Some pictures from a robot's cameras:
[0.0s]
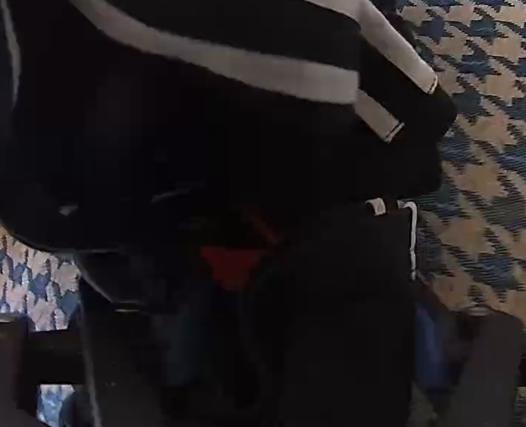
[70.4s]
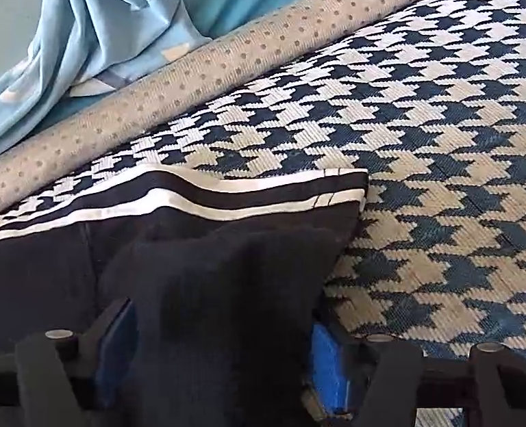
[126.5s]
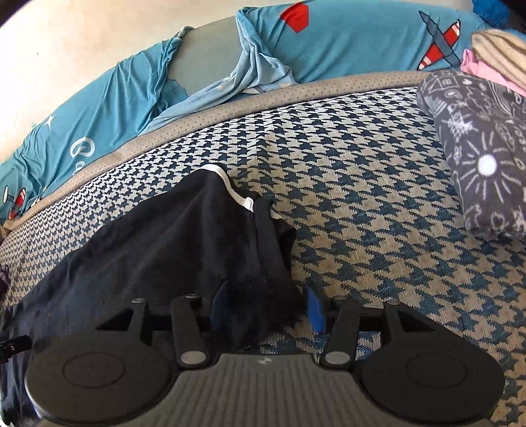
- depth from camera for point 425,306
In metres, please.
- Approximately 0.132 metres.
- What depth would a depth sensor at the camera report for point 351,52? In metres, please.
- Point 351,52 sits about 0.321 metres away.
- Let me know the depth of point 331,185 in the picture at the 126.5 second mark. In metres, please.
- 0.221 metres from the camera.
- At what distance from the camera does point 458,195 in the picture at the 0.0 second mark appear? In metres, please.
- I'd estimate 0.185 metres.
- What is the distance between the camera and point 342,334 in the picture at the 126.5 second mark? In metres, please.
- Looks like 0.068 metres.
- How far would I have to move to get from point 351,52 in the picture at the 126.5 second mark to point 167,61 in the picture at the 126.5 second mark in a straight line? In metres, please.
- About 0.311 metres apart.
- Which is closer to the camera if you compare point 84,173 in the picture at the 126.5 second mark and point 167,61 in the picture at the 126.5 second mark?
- Point 167,61 in the picture at the 126.5 second mark is closer to the camera.
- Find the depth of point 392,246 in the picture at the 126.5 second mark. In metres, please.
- About 0.168 metres.
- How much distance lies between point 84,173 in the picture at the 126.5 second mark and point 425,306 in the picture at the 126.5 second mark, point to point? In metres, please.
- 0.566 metres
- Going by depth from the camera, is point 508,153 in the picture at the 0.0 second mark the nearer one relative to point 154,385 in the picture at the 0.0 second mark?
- nope
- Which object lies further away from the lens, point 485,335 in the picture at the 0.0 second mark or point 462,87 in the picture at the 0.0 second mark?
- Point 462,87 in the picture at the 0.0 second mark, by depth.
